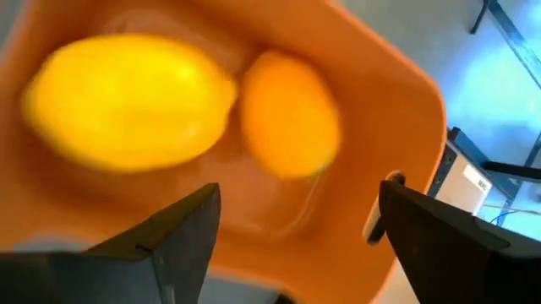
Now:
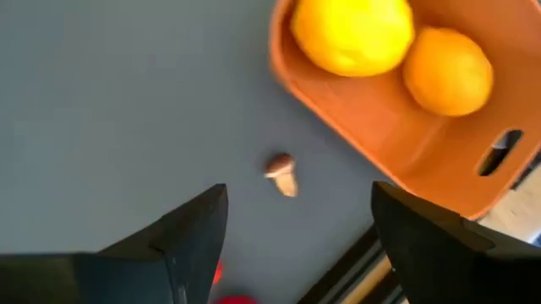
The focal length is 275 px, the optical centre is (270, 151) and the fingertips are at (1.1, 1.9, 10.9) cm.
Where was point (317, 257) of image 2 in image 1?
out of view
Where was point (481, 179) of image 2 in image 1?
[370, 248]
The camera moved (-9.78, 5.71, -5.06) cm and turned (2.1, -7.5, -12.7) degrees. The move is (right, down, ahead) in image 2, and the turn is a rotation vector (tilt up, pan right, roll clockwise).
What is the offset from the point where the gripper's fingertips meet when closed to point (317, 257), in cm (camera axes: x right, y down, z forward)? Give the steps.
Match in image 1: out of view, so can't triangulate
Estimated depth ~ 25.9 cm
Right of the camera = (x - centre x) * depth / focal length = (317 - 270) * 25.9 / 275 = 4.4 cm
Down from the camera = (y - centre y) * depth / focal length = (257 - 151) * 25.9 / 275 = 10.0 cm
From the fingertips = (right, down, depth) - fingertips = (4.4, 10.0, 25.9) - (1.1, 1.9, 10.9) = (3.3, 8.1, 15.0) cm
Between the fingers? no
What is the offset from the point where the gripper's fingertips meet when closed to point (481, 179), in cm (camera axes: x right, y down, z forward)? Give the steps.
Match in image 1: (370, 248)
Lens distortion: small
Without the rotation = (370, 248) rotated by (-2.1, 7.5, 12.7) degrees = (387, 290)
Shift in y = 290 - 179 = 111 px
Pixels from centre = 290 - 151 = 139 px
Depth = (focal length * move down - pixels from centre * move ahead) / shift = (275 * 5.71 - 139 * (-5.06)) / 111 = (1570.25 - (-703.34)) / 111 = 2273.59 / 111 = 20.5 cm
Right of the camera ~ 16.0 cm
Down from the camera ~ 2.1 cm
From the fingertips = (right, down, depth) - fingertips = (16.0, 2.1, 20.5) - (1.1, 1.9, 10.9) = (14.9, 0.2, 9.6) cm
Between the fingers? no
